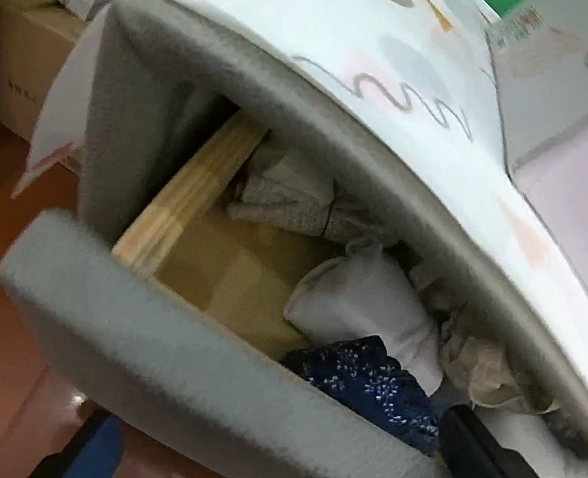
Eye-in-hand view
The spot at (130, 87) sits 87 mm from the camera.
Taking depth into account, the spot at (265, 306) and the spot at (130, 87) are 146 mm apart.
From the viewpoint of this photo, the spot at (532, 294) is 83 mm away.
